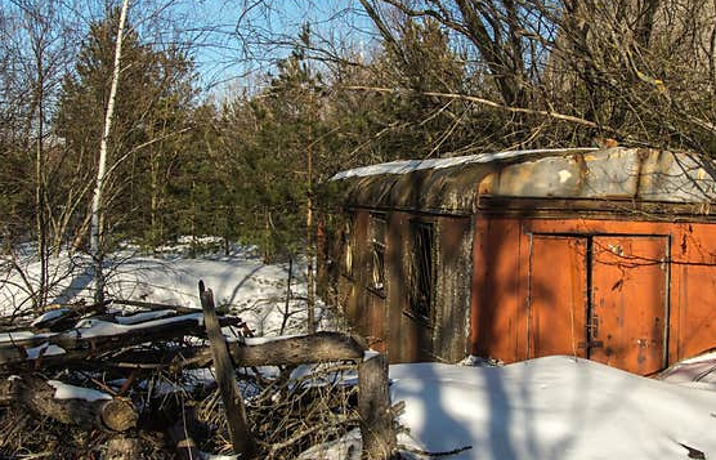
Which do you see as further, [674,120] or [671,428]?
[674,120]

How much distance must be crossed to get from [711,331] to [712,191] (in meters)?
1.56

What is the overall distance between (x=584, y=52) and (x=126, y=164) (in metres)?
14.8

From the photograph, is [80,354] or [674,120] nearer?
[80,354]

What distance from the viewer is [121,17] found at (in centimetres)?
1378

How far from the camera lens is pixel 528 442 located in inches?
175

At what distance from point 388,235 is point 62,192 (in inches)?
382

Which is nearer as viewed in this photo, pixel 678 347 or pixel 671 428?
pixel 671 428

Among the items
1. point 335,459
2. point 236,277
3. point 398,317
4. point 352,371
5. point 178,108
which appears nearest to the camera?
point 335,459

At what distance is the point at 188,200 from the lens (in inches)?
682

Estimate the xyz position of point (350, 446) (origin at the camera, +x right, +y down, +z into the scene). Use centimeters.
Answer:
(-4, 130, 433)

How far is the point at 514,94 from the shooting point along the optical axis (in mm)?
12724

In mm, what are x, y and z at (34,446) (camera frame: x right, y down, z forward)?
(-1914, 1284, 4428)

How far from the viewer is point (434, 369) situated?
5.98 meters

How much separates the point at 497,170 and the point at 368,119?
8.26 meters

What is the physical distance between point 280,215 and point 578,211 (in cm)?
729

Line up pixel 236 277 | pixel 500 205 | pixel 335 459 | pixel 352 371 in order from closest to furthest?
pixel 335 459
pixel 352 371
pixel 500 205
pixel 236 277

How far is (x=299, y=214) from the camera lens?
13.7m

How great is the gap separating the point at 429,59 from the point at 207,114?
540 inches

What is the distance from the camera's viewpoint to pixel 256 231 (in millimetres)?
13764

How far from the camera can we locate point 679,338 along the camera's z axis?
762cm

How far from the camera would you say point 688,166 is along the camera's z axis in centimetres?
758

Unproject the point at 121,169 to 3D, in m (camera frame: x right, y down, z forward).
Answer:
(-6.11, -1.58, 19.19)
